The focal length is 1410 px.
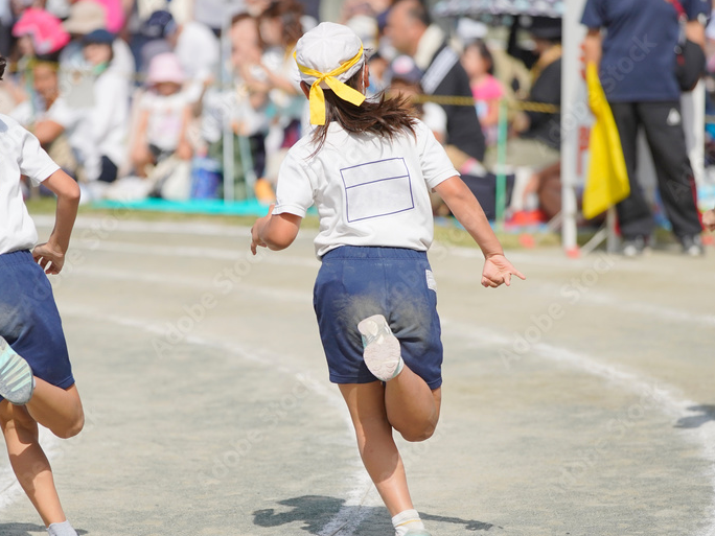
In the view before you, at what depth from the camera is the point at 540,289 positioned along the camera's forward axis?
11.5 metres

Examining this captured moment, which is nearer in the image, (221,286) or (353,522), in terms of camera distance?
(353,522)

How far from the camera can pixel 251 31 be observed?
53.2 feet

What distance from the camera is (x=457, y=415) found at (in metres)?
7.74

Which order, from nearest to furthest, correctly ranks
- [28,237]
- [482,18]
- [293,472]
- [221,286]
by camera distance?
[28,237], [293,472], [221,286], [482,18]

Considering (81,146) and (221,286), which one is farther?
(81,146)

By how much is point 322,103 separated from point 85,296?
7.11m

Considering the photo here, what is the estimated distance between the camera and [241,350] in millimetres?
9579

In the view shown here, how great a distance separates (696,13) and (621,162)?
4.93ft

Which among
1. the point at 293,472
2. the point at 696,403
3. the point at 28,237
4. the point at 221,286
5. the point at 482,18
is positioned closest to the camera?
the point at 28,237

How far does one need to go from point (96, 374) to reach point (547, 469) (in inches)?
137

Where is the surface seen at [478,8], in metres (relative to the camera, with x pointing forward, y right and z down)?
(15.74, 1.33, -2.86)

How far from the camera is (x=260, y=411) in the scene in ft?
25.8

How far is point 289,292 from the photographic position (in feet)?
38.6

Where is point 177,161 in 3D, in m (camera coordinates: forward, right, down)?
(16.87, -2.16, -1.28)

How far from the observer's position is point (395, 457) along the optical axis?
534cm

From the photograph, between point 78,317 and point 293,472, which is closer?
point 293,472

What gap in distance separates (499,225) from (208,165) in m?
4.02

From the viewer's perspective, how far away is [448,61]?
48.3 ft

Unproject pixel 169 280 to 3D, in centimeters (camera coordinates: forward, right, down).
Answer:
(1250, -167, 11)

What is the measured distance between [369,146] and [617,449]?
2475mm

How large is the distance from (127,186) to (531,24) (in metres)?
5.15

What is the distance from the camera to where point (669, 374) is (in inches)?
339
